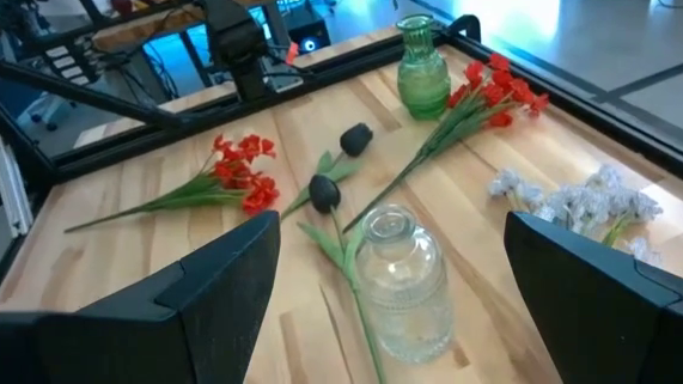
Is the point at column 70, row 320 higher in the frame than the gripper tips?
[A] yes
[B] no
B

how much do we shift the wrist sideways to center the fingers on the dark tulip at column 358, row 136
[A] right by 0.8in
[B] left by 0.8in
B

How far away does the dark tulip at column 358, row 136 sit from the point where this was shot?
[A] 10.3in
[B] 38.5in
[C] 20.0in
C

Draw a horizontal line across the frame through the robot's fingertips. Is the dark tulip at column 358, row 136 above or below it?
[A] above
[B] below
A

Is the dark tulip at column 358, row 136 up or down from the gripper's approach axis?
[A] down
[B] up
A

